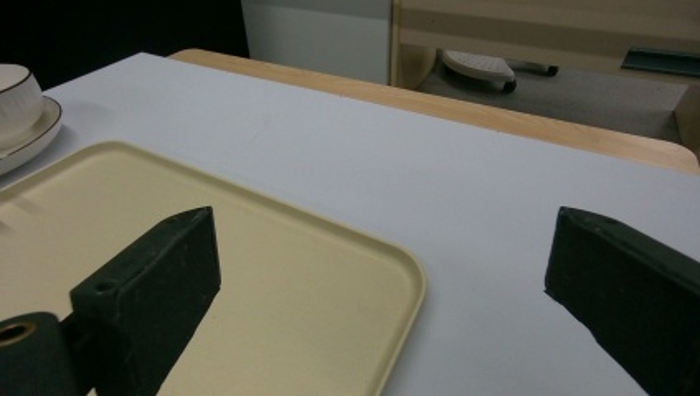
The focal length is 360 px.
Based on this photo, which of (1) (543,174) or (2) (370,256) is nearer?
(2) (370,256)

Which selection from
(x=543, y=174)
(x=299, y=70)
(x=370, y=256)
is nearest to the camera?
(x=370, y=256)

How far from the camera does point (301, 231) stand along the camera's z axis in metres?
0.28

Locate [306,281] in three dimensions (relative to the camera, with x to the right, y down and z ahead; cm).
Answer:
(-3.0, 5.8, 25.1)

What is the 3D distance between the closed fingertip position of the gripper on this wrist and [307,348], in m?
0.14

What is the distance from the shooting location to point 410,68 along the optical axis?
1586 mm

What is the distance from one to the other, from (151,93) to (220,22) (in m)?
1.10

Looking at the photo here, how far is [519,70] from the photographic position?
185.5 cm

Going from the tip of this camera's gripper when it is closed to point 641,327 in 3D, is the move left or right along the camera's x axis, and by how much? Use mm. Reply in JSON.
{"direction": "right", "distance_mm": 47}

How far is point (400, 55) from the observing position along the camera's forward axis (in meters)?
1.44

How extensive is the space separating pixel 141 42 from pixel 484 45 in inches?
46.08

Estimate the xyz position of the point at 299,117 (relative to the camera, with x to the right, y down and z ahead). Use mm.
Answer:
(-59, -94, 426)

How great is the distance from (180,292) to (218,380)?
0.16 m

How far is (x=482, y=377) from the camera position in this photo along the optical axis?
0.20m

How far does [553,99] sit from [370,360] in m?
1.75

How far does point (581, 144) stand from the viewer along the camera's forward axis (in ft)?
1.29

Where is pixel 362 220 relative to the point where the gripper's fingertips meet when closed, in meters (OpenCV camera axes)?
(0.002, 0.012, 0.182)

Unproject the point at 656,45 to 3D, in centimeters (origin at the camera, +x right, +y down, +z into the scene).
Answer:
(90.2, -44.8, 104.9)

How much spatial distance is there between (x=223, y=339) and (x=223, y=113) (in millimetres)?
303

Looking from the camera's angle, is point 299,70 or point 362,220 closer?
point 362,220

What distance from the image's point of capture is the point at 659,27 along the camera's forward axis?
102.3 centimetres

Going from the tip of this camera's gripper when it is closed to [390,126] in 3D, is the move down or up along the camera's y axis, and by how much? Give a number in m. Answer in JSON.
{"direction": "up", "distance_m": 0.087}

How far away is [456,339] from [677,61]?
1.31 meters

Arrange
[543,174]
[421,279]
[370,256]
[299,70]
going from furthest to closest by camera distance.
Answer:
1. [299,70]
2. [543,174]
3. [370,256]
4. [421,279]

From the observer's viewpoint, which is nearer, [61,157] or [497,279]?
[497,279]

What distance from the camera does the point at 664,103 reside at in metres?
1.55

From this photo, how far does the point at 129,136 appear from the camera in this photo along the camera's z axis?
409 mm
